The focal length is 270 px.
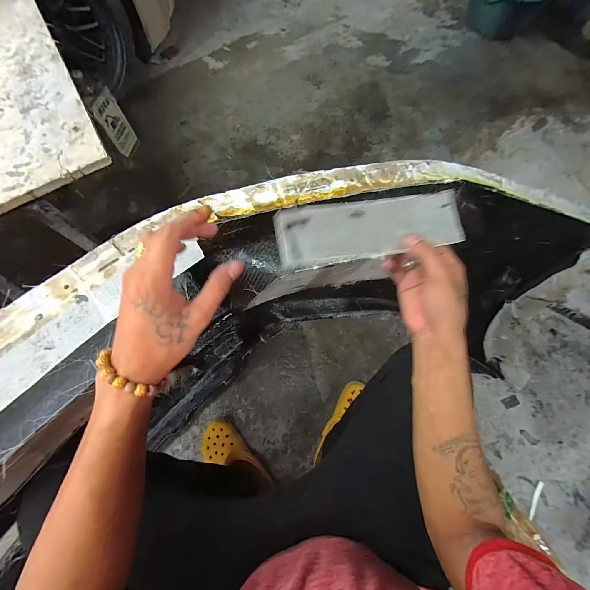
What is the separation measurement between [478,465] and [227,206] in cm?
44.2

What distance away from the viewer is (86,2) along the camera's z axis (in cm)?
103.1

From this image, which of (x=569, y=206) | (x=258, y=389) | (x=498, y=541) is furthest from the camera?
(x=258, y=389)

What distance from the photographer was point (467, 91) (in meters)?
1.35

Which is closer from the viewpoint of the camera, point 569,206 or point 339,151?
point 569,206

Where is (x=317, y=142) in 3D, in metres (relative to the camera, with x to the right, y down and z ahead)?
(0.097, -0.665, 1.180)

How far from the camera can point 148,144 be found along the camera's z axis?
3.815 feet

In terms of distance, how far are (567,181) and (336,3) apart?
1.60 m

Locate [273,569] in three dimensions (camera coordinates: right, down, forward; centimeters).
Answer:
(-2.7, 34.8, 34.3)

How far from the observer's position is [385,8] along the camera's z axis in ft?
4.95

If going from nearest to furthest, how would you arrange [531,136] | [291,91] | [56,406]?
[56,406] < [531,136] < [291,91]

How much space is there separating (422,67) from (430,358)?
5.496ft

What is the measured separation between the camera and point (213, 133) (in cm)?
121.7

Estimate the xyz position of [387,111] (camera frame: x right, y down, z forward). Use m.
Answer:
(0.422, -0.838, 1.232)

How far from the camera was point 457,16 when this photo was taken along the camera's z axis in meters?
1.45

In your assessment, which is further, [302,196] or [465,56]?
[465,56]

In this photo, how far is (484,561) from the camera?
25.2 cm

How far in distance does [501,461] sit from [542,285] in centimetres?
54.1

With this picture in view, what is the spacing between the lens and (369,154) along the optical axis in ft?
3.76

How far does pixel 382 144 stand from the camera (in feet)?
3.84

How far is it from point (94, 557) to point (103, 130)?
4.201 feet

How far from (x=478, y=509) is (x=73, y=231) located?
686 mm

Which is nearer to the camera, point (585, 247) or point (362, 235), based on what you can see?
point (362, 235)
